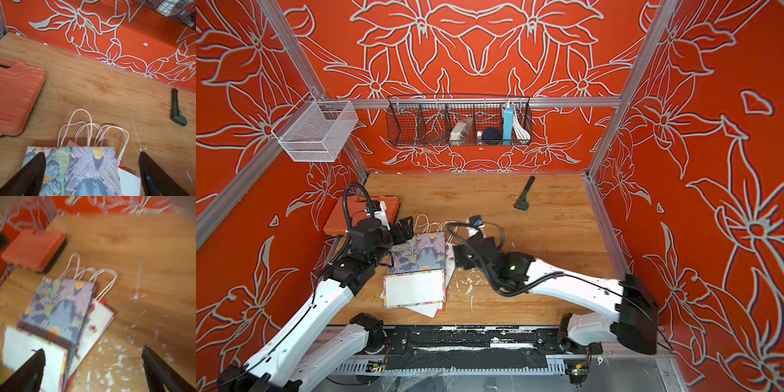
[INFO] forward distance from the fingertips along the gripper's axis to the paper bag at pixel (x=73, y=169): 8.5 cm
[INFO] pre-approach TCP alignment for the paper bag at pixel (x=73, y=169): 3.9 cm to the left and 16.2 cm down
